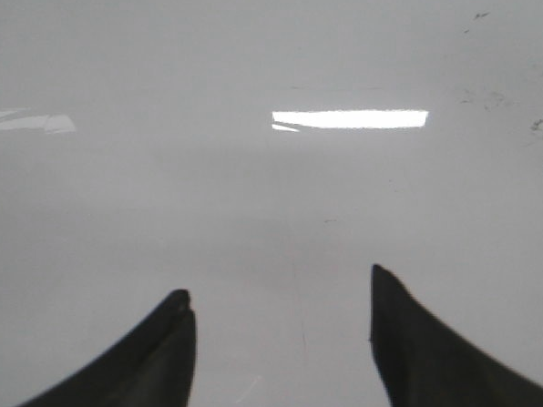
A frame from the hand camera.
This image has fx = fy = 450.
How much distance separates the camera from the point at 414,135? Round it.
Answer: 0.33 metres
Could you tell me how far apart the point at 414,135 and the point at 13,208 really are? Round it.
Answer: 0.32 metres
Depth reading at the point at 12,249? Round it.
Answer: 0.37 metres
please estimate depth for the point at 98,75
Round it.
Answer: 0.34 metres
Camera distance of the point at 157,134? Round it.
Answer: 0.34 metres
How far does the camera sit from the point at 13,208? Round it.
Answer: 0.36 metres
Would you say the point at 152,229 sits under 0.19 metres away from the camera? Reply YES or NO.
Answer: NO
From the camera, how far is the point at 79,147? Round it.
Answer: 0.35 metres
